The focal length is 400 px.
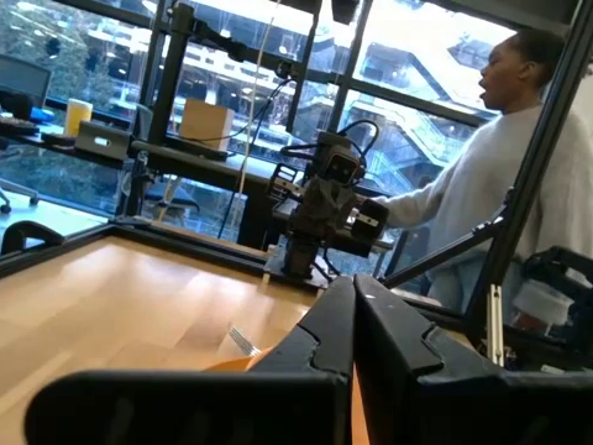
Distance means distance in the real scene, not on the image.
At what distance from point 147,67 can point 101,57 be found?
430mm

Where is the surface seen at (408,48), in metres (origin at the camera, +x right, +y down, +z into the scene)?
(0.851, -1.318, 3.000)

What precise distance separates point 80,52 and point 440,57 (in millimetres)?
2832

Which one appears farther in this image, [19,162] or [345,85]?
[19,162]

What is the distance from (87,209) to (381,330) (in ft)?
12.77

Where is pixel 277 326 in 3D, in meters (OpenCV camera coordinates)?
(-0.028, 0.156, 0.599)

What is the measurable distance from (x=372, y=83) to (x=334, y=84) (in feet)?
0.97

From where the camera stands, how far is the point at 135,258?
2.321ft

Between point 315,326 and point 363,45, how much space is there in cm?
328.7

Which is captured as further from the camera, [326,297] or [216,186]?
[216,186]

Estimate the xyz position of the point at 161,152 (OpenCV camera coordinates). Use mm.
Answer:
(-384, -199, 1163)

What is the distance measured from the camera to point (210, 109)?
1.34 meters

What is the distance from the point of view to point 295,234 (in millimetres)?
761

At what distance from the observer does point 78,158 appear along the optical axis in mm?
1936

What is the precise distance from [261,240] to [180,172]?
30.3 centimetres

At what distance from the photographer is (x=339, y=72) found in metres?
3.06

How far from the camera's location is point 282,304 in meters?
0.68

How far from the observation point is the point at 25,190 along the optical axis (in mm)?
3508

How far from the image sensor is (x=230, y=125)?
1.36 metres

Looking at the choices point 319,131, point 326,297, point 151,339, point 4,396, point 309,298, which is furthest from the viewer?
point 309,298

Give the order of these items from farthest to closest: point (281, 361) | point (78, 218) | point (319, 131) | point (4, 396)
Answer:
point (78, 218) > point (319, 131) > point (4, 396) > point (281, 361)

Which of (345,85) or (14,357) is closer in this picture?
(14,357)

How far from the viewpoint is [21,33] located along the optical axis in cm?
323.5
